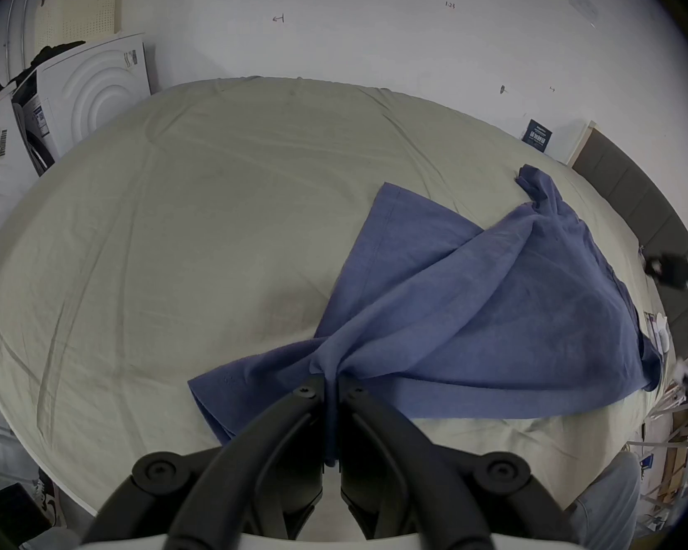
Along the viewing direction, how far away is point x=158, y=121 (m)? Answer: About 0.322m.
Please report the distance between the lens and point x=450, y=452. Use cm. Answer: The depth is 5.5cm.
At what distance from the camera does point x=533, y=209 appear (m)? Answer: Somewhere near 0.287m.
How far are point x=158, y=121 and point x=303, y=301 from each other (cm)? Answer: I get 52.6cm.
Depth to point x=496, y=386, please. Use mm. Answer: That's 148mm.
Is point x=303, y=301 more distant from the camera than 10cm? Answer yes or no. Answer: Yes
